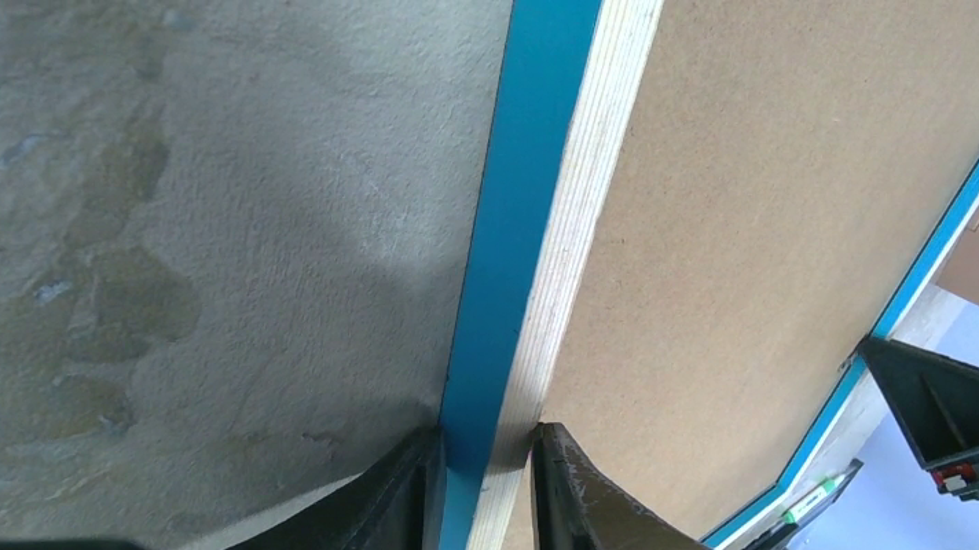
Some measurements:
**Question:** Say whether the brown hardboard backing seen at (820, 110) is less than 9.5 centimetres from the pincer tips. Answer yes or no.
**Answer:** no

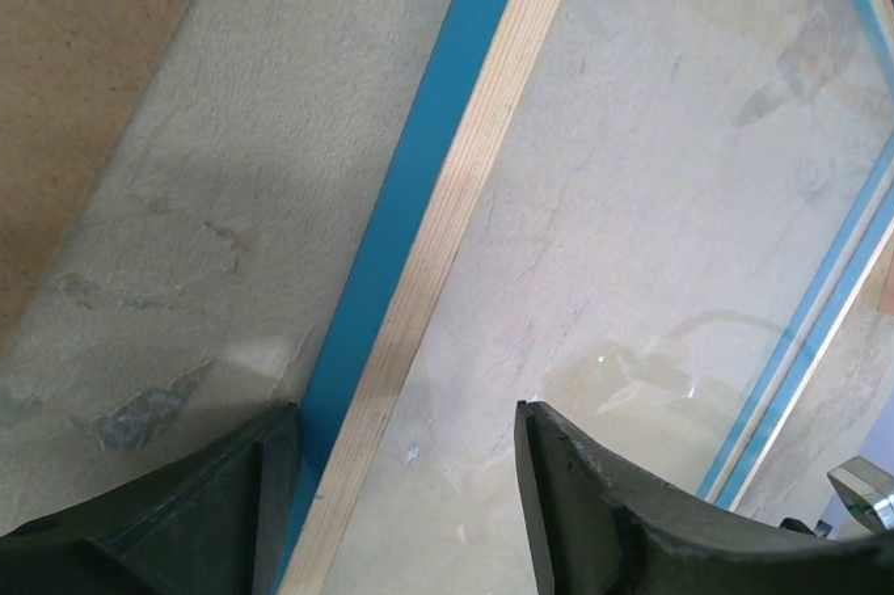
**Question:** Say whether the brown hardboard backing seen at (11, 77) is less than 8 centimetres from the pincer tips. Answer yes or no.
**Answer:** no

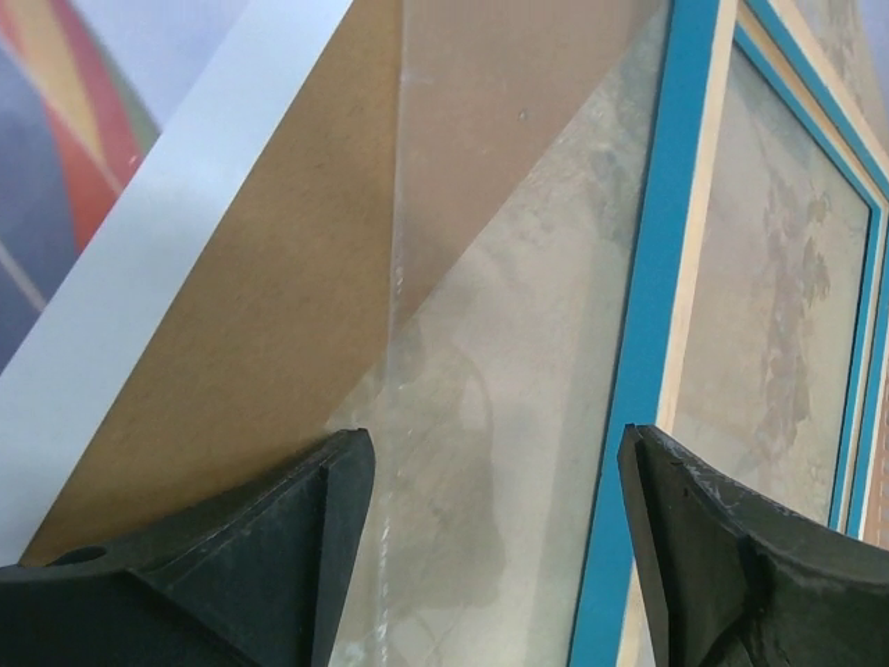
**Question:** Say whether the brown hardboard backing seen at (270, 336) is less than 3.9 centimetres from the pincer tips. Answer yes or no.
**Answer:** no

